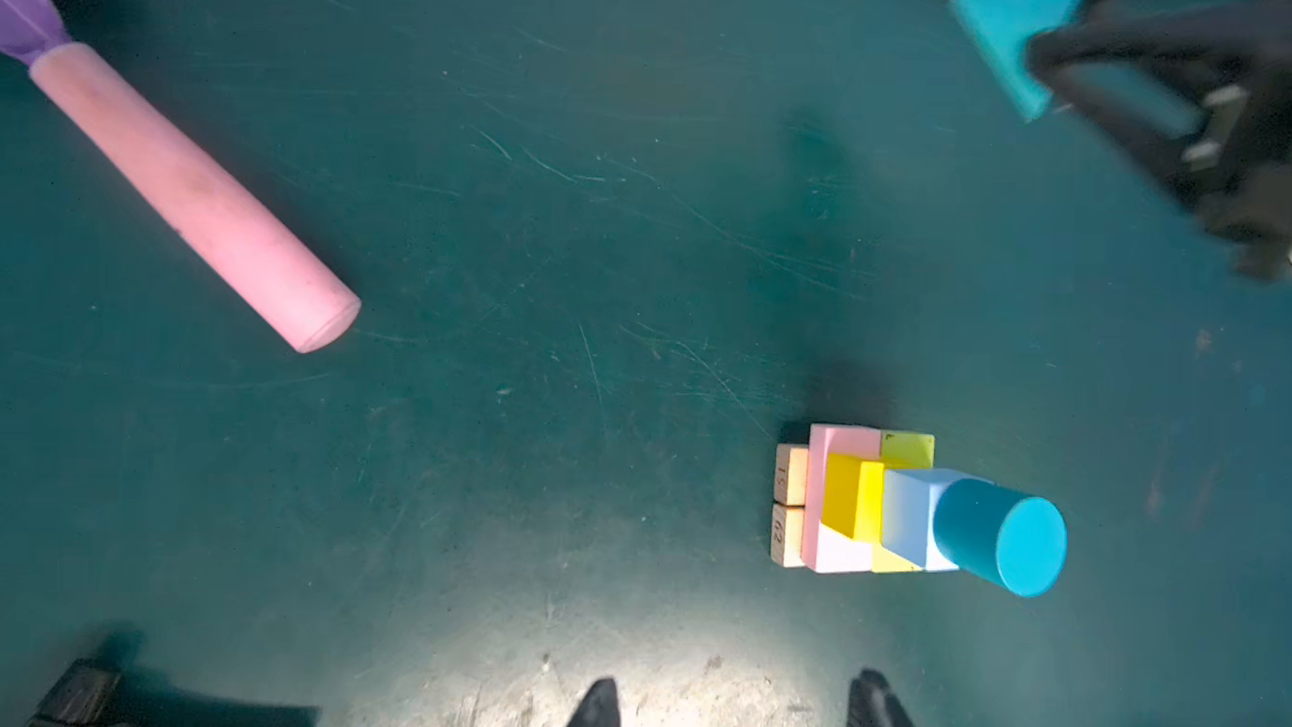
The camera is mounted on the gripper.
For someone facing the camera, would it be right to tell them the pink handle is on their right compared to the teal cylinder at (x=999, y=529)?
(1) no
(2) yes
2
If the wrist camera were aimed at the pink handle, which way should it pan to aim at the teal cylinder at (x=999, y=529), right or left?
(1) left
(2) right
2
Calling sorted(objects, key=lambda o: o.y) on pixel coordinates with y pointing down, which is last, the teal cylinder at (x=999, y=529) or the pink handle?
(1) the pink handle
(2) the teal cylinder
2
